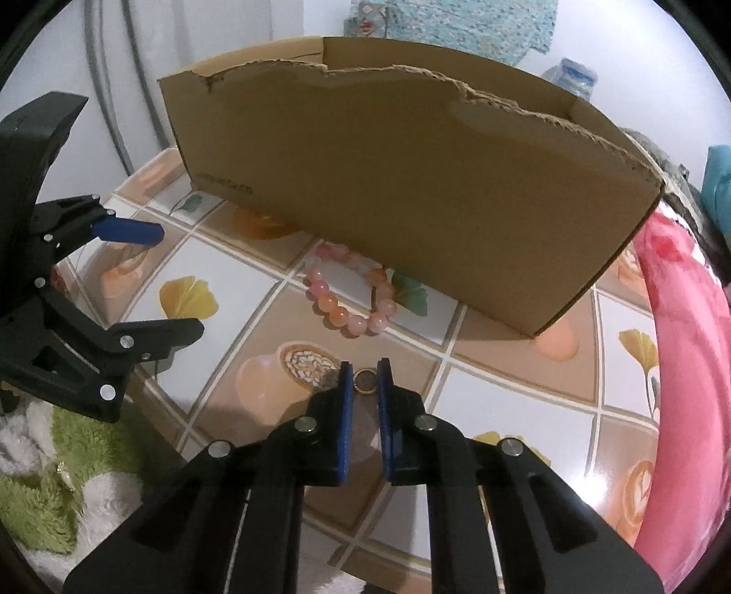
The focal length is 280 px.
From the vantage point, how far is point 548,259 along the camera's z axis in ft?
0.33

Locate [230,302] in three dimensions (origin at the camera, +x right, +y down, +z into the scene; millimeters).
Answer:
(-75, 0, 147)

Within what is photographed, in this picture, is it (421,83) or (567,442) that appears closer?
(421,83)

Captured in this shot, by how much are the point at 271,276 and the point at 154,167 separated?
265 millimetres

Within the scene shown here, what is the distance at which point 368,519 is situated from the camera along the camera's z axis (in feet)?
0.30

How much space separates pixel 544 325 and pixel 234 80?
8.23 inches

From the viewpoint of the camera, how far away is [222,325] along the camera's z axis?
0.456ft

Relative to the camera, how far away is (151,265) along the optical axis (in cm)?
16.1

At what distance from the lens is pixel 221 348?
5.21 inches

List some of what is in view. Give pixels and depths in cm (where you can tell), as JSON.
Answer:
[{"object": "small metal ring", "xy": [366, 382]}, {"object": "torn cardboard box", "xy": [411, 183], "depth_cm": 11.0}]

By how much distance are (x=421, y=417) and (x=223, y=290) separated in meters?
0.13

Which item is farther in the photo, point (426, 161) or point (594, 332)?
point (594, 332)

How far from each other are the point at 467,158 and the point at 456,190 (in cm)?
1.6

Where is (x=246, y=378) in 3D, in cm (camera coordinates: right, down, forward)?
(-5.6, 3.7, 12.5)

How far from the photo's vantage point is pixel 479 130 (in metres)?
0.08

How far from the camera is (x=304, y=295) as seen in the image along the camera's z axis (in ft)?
0.49

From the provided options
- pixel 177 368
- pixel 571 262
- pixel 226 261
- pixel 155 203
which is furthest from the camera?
pixel 155 203

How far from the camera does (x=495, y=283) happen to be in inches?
5.03
